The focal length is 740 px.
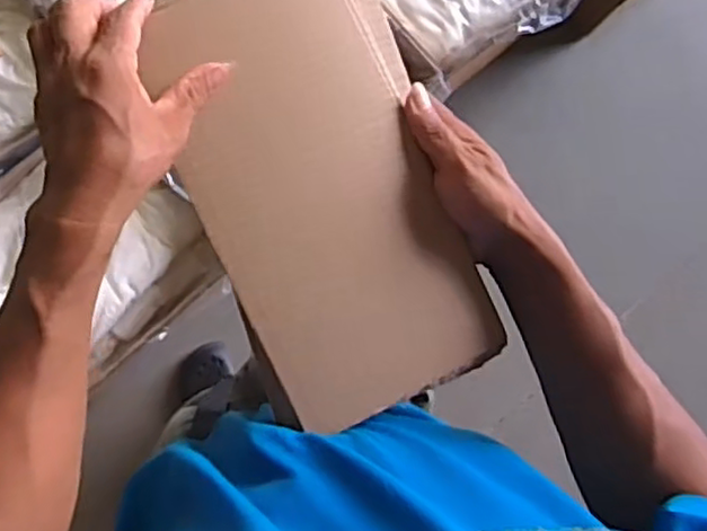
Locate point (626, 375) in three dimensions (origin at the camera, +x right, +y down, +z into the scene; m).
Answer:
(0.163, 0.065, 0.473)

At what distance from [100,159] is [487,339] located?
0.904 ft

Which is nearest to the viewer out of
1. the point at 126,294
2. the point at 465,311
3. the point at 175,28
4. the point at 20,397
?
the point at 20,397

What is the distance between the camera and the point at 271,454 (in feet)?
1.417

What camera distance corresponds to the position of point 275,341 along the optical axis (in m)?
0.469

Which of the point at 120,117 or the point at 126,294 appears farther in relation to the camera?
the point at 126,294

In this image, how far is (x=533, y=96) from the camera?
59.18 inches

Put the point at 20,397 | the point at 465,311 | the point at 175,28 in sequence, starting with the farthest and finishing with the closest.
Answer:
the point at 465,311, the point at 175,28, the point at 20,397

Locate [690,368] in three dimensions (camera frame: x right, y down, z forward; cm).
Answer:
(71.2, 21.3, 168.1)

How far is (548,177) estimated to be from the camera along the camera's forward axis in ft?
5.104

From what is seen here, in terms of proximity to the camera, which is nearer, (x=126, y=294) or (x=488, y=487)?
(x=488, y=487)

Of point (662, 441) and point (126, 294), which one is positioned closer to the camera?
point (662, 441)

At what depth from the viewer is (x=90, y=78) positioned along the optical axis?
384mm

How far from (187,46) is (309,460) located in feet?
0.847

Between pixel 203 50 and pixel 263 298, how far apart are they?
6.31 inches

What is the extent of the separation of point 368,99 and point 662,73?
4.023ft

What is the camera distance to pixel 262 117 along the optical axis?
450 millimetres

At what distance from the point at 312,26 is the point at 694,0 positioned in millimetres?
1221

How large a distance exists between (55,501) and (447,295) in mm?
265

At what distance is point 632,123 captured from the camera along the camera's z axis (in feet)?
5.069

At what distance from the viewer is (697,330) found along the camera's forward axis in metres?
1.683

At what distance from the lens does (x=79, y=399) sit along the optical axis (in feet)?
1.355

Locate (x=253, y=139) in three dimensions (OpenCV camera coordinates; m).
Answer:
(-0.063, -0.078, 0.449)
